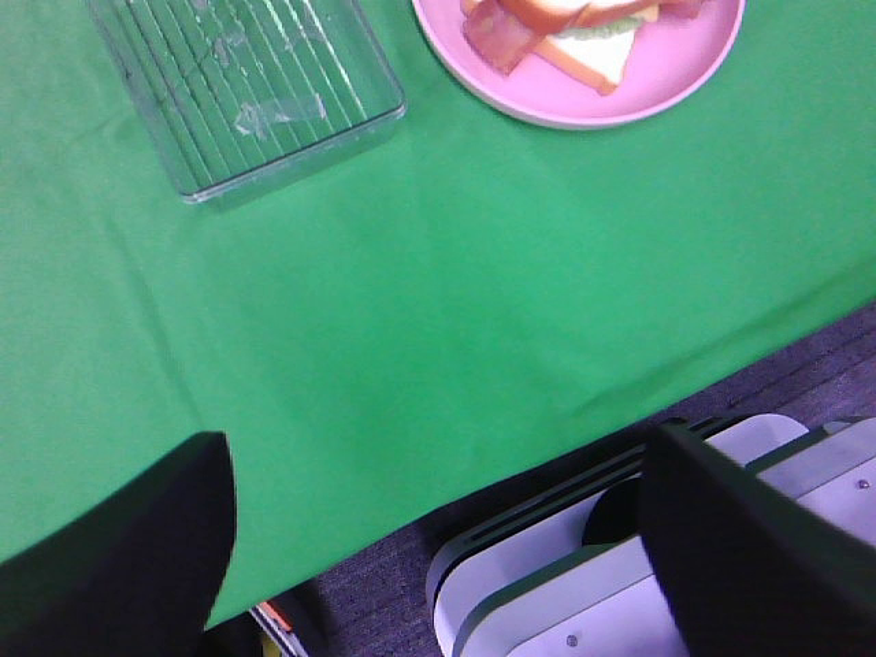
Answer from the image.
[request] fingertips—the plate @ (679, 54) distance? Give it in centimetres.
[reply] The gap is 39.1 centimetres.
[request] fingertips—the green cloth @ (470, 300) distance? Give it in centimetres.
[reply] The gap is 28.6 centimetres.
